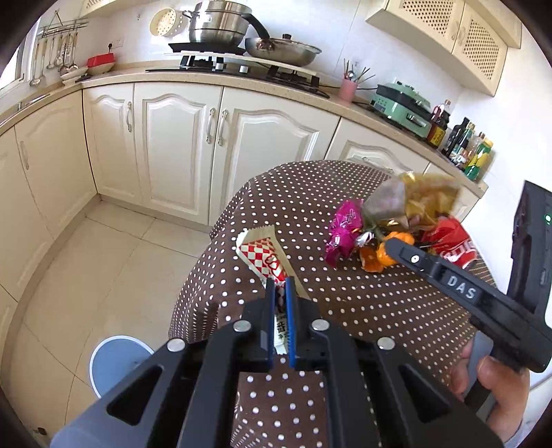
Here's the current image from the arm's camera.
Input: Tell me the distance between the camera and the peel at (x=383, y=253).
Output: ~18.4 cm
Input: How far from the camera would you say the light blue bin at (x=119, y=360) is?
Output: ~44.2 cm
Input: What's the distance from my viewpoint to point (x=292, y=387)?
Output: ~11.4 cm
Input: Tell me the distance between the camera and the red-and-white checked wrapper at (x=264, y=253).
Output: ~13.6 cm
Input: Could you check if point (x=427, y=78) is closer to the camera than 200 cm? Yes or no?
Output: Yes
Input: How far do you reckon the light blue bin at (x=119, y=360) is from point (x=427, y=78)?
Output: ~196.4 cm
